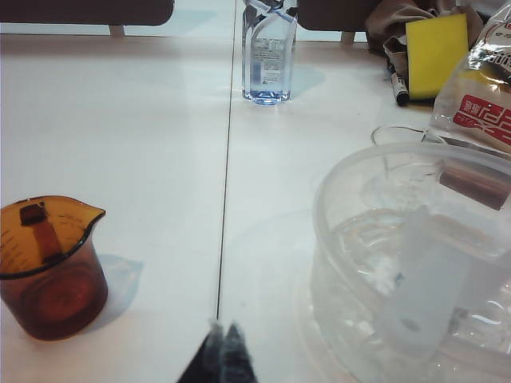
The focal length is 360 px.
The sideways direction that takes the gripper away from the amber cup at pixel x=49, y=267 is right.
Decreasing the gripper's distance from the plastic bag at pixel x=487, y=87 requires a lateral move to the right.
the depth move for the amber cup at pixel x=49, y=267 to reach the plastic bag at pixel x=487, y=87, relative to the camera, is farther
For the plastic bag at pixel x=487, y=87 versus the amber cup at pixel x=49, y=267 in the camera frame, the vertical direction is up.
